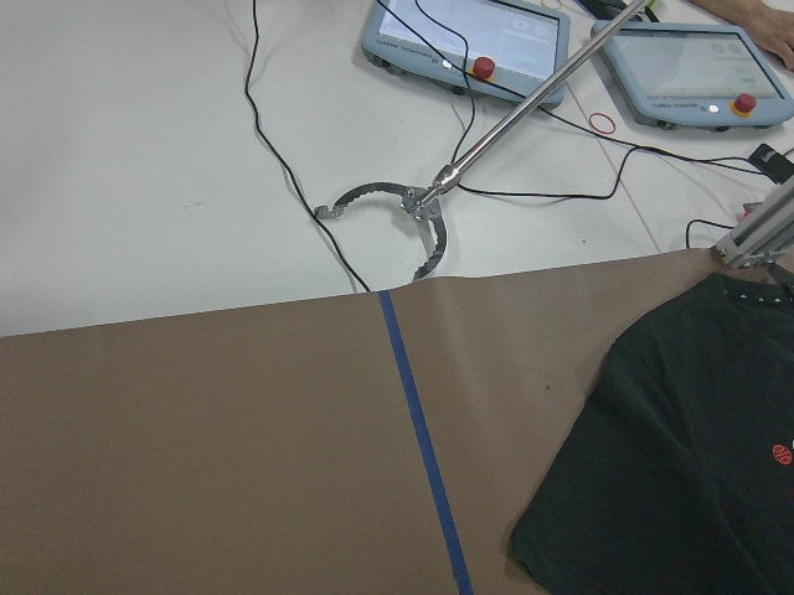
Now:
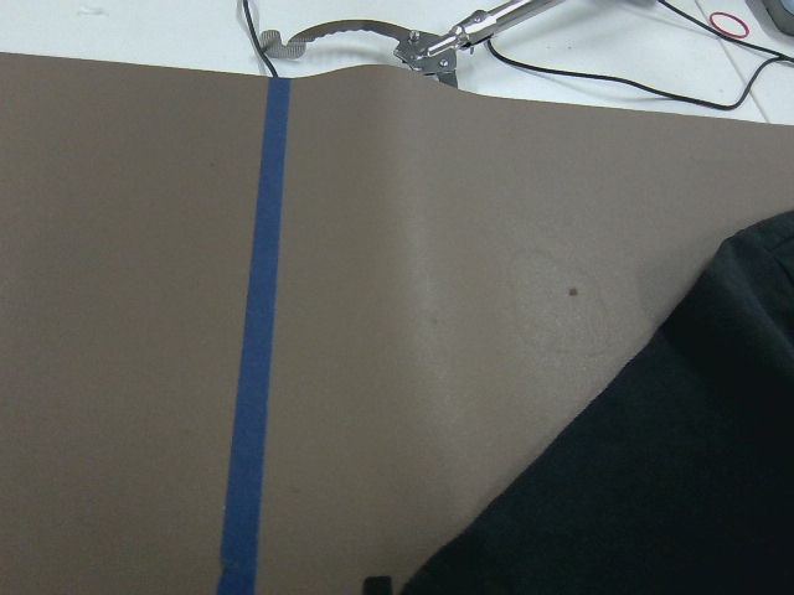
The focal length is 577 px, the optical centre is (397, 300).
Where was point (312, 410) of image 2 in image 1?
[456, 470]
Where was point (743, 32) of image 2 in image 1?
[612, 128]
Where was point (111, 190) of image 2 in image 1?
[333, 381]
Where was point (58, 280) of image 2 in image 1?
[333, 434]
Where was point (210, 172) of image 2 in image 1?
[372, 360]
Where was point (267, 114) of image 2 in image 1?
[384, 317]
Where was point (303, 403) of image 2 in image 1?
[452, 468]
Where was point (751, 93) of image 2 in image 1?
[620, 181]
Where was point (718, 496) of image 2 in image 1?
[619, 472]
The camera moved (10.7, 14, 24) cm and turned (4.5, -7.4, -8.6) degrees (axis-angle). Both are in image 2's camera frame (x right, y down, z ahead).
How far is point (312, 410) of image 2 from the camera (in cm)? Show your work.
Match in image 1: (456, 470)
Lens distortion: small
Corrected for the turn = (456, 470) rotated by (-4.5, 7.4, 8.6) degrees = (504, 537)
Shift in x = 504 − 312 = 192 px
Pixels from centre = 504 − 397 = 107 px
Depth = (focal length × move right − pixels from centre × move ahead) / shift = (577 × 10.7 − 107 × 24) / 192 = (6173.9 − 2568) / 192 = 3605.9 / 192 = 18.8 cm
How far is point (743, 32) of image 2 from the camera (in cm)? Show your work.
Match in image 1: (612, 128)
Lens distortion: small
Corrected for the turn = (612, 128) rotated by (-4.5, 7.4, 8.6) degrees = (718, 208)
Shift in y = 208 − 32 = 176 px
Pixels from centre = 208 − 300 = -92 px
Depth = (focal length × move down − pixels from centre × move ahead) / shift = (577 × 14 − (-92) × 24) / 176 = (8078 − (-2208)) / 176 = 10286 / 176 = 58.4 cm
